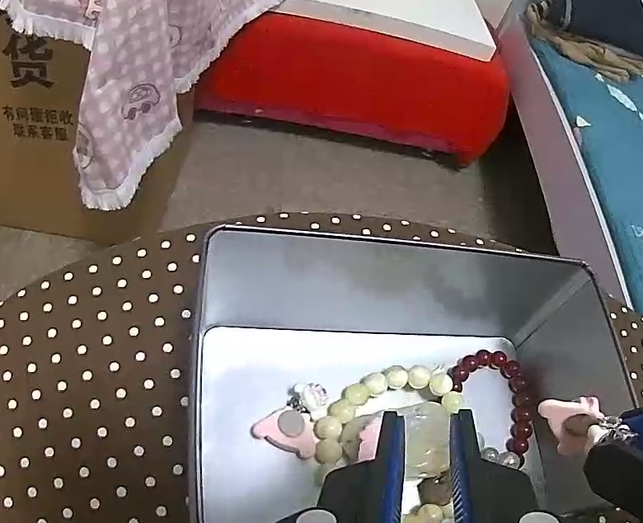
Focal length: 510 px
Question: Where along the depth axis is the point at (471, 365), counting from the camera?
Answer: ~215 mm

Question: If you measured from the camera, how much farther would the point at (197, 204) be than the point at (561, 131)?
Answer: ~190 mm

Question: How far back from the lens is the point at (442, 124)?
Answer: ~1253 mm

